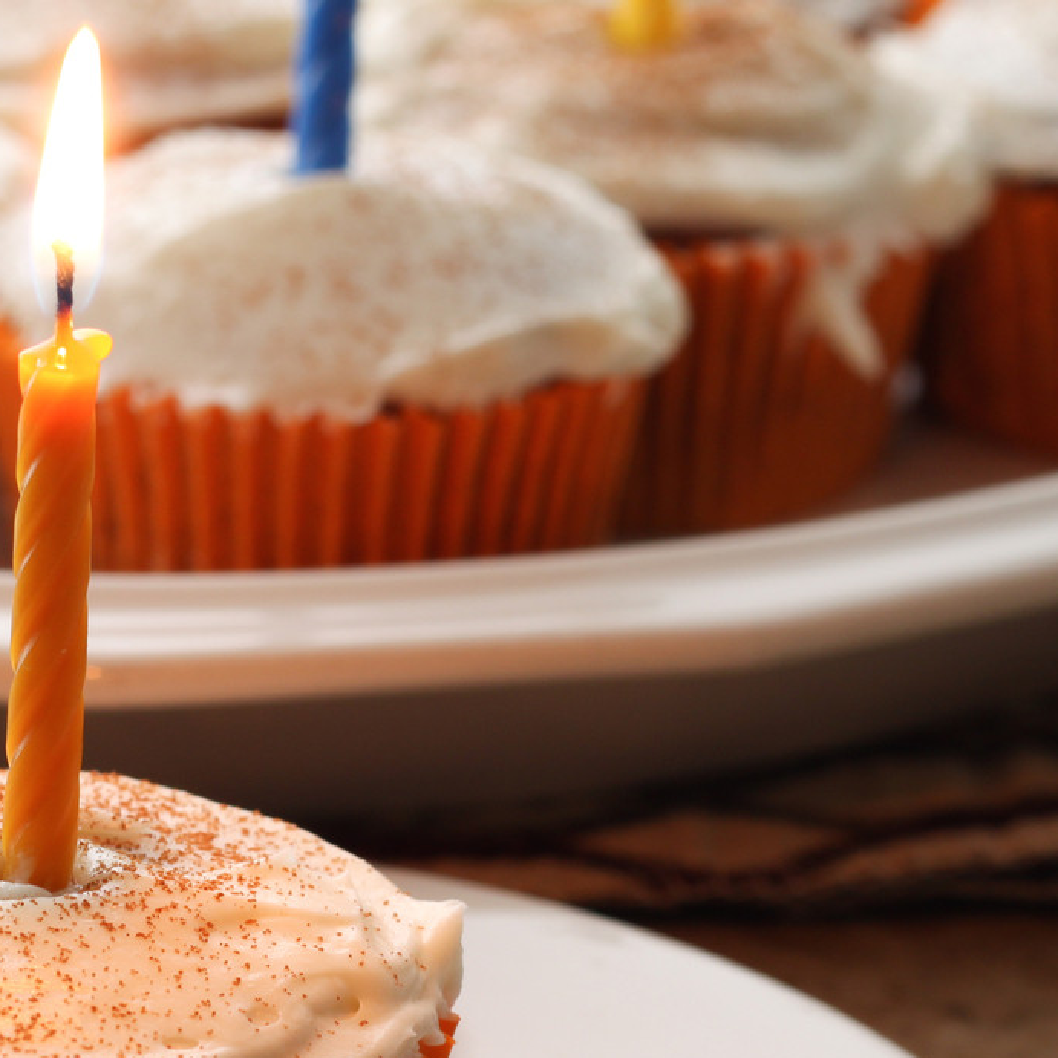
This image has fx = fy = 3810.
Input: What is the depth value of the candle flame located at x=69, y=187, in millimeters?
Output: 297mm
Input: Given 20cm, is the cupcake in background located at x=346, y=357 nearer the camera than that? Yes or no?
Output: no
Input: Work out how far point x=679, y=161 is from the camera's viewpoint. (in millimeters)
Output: 486mm
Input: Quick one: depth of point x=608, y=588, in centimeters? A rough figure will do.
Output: 40cm
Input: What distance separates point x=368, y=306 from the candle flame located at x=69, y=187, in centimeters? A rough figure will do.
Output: 14cm
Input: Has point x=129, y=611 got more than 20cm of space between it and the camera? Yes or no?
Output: yes
